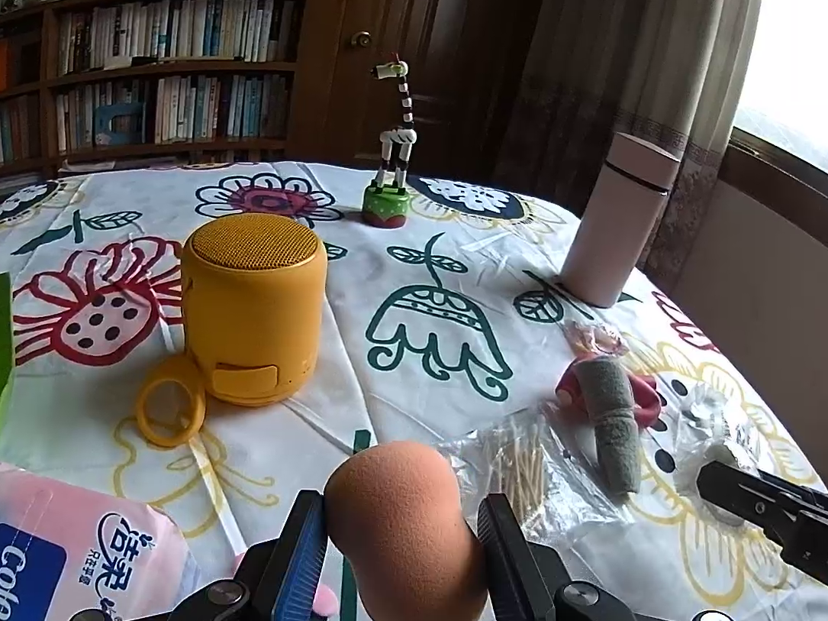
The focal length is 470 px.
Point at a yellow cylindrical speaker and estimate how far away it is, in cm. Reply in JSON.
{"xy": [254, 307], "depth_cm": 19.1}
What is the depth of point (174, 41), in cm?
100.2
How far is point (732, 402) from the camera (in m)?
0.341
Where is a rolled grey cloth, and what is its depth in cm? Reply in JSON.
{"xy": [616, 422], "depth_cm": 24.3}
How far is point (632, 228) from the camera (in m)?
0.359
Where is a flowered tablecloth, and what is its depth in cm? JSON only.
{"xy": [399, 292], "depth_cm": 34.4}
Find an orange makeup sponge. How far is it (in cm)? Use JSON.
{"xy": [408, 551], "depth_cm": 10.2}
